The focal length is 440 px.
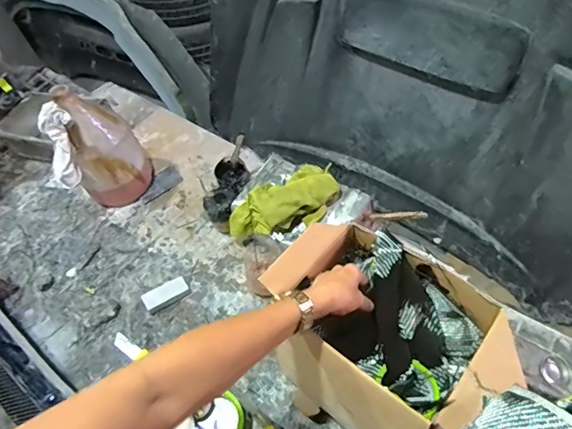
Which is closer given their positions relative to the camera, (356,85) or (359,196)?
(359,196)

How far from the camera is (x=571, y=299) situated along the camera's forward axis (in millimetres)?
1391

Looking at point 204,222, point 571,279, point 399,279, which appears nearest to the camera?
point 399,279

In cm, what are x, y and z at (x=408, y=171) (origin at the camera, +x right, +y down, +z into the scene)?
(46.9, -16.4, 165.3)

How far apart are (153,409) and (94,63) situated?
2.655 metres

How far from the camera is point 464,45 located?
1292 mm

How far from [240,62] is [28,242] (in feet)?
3.832

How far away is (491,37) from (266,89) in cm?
92.4

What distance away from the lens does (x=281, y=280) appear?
63.9cm

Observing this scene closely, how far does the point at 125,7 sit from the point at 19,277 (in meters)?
1.622

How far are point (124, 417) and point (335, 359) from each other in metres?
0.295

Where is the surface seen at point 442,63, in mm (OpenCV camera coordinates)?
(495, -475, 1356)

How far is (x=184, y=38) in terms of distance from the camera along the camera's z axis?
103.75 inches

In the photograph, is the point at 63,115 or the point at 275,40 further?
the point at 275,40

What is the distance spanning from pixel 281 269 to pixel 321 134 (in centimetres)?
125.1

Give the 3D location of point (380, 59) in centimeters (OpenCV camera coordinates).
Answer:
(32.6, -53.1, 148.4)

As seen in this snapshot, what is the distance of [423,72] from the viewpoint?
1.402 m

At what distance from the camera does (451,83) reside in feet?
4.512

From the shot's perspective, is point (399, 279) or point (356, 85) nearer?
point (399, 279)

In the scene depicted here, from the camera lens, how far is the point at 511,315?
2.519 feet

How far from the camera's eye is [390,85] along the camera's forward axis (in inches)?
61.09

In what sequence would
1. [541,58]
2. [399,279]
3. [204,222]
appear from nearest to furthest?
[399,279] → [204,222] → [541,58]

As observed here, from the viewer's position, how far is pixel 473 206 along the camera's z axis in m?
1.520
